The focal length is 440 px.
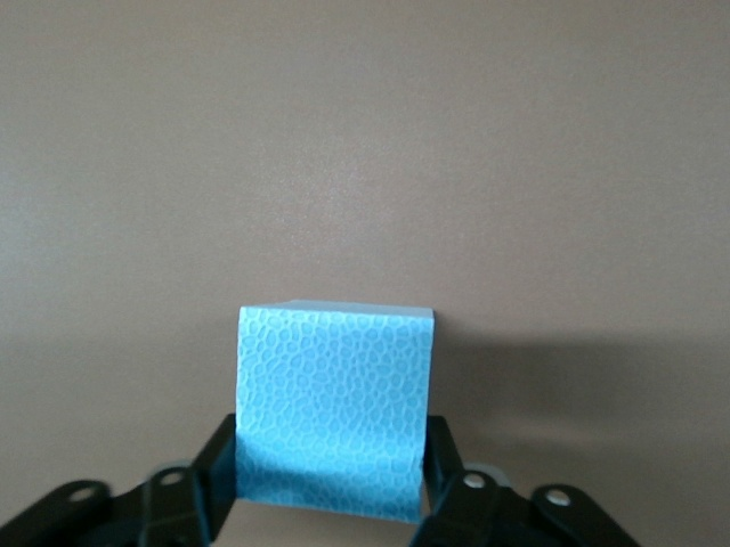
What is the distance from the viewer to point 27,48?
22.5 cm

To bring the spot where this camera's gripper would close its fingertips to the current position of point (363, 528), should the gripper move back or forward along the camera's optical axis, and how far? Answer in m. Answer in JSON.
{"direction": "forward", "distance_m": 0.030}

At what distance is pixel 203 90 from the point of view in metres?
0.210

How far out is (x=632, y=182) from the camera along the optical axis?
179 millimetres

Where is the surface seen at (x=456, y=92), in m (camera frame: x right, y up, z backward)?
(0.039, 0.079, -0.191)

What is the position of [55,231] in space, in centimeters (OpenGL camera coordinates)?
(-15.8, 2.2, -22.1)

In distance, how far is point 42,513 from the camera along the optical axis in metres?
0.100

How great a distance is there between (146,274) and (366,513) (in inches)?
5.98

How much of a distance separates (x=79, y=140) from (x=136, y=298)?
0.086m

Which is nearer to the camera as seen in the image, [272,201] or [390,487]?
[390,487]

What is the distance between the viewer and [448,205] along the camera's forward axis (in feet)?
0.625

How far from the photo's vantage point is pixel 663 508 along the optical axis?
0.174m

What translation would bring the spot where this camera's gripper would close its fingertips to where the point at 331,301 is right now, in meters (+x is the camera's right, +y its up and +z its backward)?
(-0.006, 0.048, -0.034)

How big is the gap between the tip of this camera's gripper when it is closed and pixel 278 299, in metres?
0.069

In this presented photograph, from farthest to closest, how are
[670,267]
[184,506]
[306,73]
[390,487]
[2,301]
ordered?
[2,301]
[306,73]
[670,267]
[390,487]
[184,506]

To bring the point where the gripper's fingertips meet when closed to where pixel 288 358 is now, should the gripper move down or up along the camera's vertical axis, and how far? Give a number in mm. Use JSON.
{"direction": "up", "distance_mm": 34}

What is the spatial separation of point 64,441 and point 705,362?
292 millimetres

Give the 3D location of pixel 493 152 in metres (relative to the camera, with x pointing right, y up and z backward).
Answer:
(0.054, 0.053, -0.188)

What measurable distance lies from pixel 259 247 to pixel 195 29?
112mm

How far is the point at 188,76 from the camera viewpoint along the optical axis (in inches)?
8.32

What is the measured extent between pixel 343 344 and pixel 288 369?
0.019 metres

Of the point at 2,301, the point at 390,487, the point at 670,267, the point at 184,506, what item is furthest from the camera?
the point at 2,301

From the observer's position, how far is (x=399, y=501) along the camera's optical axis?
0.132m

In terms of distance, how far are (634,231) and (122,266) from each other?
0.761 feet

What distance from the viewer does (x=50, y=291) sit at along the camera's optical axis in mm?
220

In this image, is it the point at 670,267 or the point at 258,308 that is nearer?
the point at 258,308

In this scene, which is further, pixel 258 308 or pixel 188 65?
pixel 188 65
